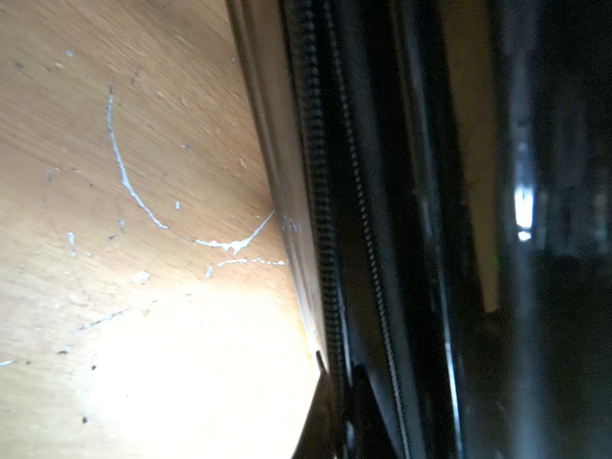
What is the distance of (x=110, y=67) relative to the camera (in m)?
0.14

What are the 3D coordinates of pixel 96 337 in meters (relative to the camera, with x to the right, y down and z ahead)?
(-0.108, 0.053, 0.146)

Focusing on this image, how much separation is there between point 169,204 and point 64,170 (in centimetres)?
4.4

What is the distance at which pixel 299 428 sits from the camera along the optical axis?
0.20 meters

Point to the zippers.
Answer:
[322, 199]

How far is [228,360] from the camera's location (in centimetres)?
17.5

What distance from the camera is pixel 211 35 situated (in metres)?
0.15

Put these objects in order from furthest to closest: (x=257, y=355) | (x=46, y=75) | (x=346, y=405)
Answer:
(x=257, y=355)
(x=46, y=75)
(x=346, y=405)

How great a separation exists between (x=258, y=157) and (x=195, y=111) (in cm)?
4.1

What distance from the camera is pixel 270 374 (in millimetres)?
189

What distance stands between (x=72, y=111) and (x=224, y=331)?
5.23 inches

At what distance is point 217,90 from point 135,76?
0.04 m

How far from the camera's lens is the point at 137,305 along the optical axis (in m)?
0.15

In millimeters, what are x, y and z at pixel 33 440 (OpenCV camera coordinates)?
(-134, 98, 142)

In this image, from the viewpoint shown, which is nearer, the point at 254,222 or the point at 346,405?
the point at 346,405

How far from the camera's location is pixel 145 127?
0.473 ft

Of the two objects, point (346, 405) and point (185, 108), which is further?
point (185, 108)

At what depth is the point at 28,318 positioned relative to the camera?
13.5 cm
